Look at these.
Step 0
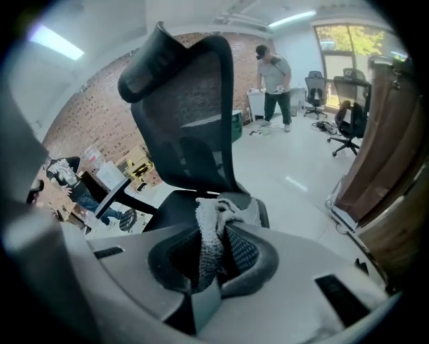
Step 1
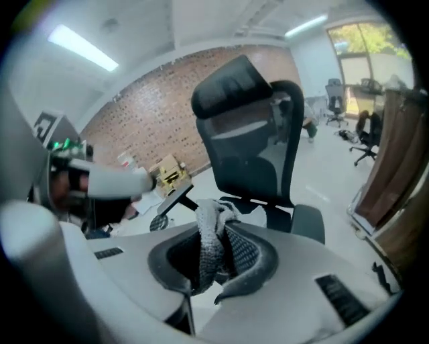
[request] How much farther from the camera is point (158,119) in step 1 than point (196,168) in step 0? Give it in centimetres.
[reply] 137
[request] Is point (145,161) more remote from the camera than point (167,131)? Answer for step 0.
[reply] yes
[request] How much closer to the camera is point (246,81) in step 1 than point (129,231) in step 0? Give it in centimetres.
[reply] 70
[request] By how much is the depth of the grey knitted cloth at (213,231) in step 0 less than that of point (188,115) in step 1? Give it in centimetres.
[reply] 180
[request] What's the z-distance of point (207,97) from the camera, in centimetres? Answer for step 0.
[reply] 23
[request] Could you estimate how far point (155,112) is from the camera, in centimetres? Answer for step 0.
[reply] 29
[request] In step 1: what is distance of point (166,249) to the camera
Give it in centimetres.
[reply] 5
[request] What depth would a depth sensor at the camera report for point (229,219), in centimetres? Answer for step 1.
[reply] 10
